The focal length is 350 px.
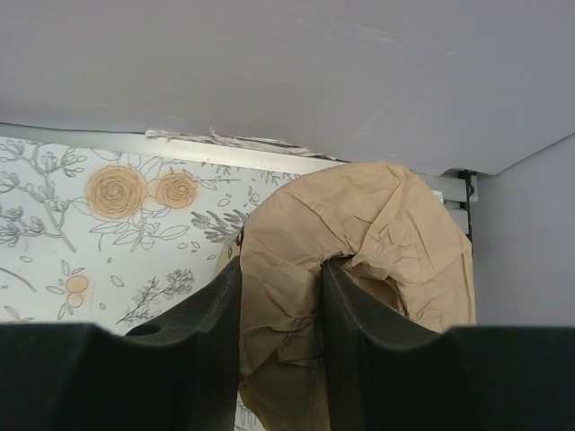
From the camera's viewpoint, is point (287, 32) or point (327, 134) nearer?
point (287, 32)

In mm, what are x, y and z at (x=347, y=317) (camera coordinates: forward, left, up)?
(85, -14, -24)

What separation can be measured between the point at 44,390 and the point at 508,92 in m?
0.248

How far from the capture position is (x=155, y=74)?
0.209 metres

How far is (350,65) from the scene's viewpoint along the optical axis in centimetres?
19.4

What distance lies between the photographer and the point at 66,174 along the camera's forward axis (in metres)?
0.240

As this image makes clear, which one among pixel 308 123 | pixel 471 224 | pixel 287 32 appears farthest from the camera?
pixel 471 224

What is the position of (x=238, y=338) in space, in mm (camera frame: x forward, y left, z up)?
(118, 17, -40)

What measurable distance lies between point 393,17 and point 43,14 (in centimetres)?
16.8

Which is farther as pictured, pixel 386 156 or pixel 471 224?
pixel 471 224

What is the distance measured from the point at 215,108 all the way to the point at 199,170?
0.151ft

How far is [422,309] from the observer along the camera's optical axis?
13.2 cm

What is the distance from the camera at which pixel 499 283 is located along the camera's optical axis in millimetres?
284

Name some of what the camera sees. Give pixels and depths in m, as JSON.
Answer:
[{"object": "tan-wrapped roll", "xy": [377, 225], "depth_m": 0.132}]

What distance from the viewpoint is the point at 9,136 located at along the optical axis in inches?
9.60

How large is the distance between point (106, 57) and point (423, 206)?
18.6 cm

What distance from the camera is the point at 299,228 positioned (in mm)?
128

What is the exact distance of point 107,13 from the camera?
6.59 inches
